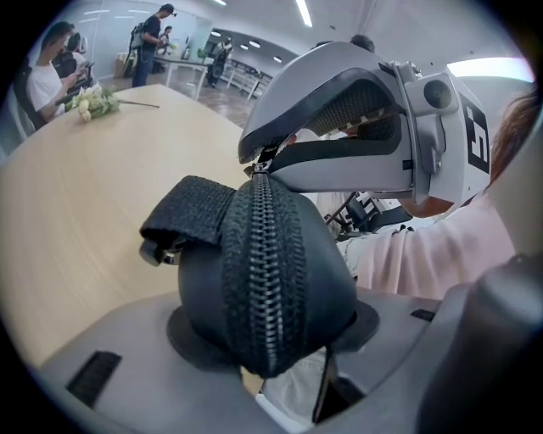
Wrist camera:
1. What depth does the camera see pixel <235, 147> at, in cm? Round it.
about 37 centimeters
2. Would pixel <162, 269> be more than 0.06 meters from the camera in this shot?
yep
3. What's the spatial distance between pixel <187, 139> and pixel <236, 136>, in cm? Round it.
about 17 centimeters
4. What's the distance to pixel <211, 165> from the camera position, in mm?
about 284 millimeters
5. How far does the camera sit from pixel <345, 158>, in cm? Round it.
about 5 centimeters
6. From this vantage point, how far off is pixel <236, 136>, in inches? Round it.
about 16 inches
